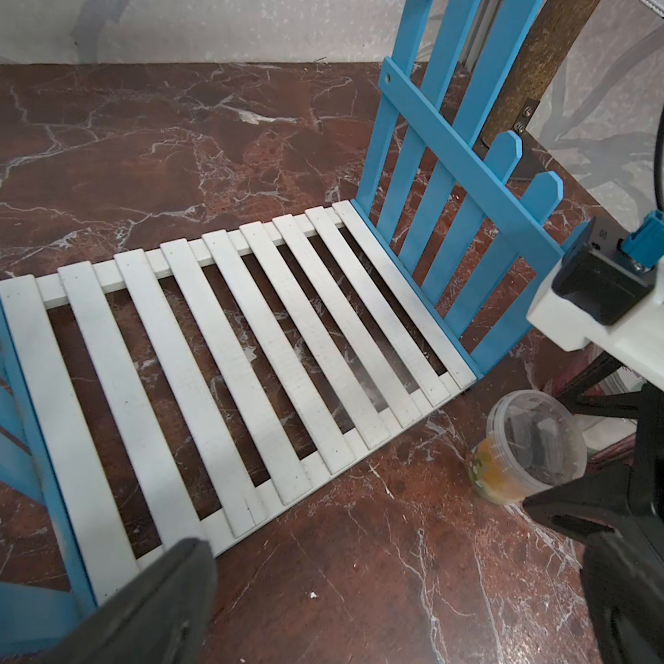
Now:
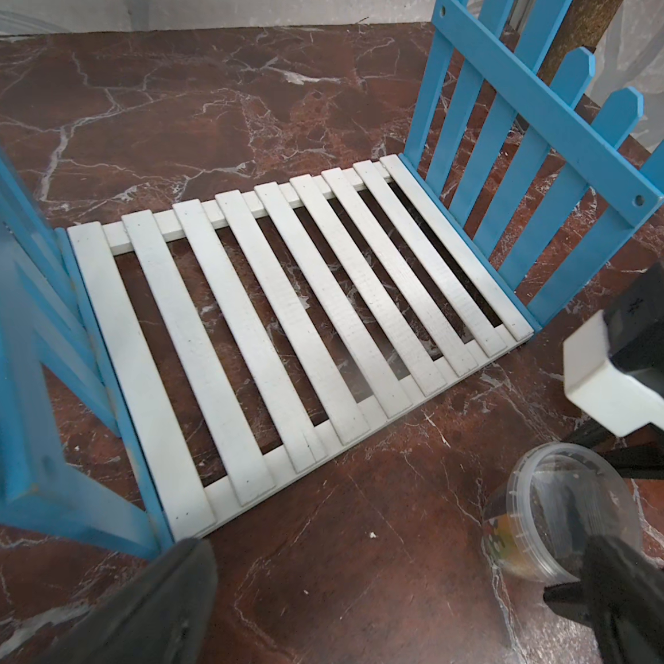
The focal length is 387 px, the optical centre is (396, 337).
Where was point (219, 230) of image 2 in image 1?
[163, 280]
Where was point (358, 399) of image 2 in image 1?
[302, 455]
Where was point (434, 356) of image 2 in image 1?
[379, 407]
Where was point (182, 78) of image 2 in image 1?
[131, 116]
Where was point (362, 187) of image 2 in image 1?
[313, 233]
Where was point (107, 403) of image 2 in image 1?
[31, 474]
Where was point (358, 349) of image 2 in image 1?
[303, 403]
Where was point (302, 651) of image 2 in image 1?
out of view
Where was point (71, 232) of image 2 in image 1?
[0, 287]
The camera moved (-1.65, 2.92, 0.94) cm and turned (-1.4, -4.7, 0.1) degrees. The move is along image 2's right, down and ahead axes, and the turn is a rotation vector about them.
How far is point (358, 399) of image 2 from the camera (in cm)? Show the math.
Match in image 1: (302, 455)
Lens distortion: small, but non-square pixels can throw off triangulation
Depth by eye: about 26.7 cm
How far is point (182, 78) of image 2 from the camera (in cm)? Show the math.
Match in image 1: (131, 116)
Lens distortion: small, but non-square pixels can throw off triangulation
Depth by eye: about 38.9 cm
